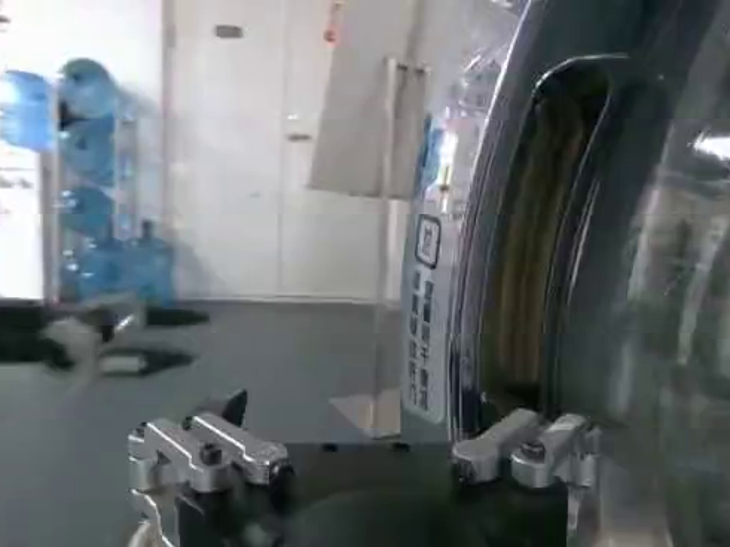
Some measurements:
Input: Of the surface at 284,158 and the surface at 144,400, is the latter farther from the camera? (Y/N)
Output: N.
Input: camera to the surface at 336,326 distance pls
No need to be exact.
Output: Looks like 2.8 metres.
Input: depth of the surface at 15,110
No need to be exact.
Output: Depth: 2.6 metres.
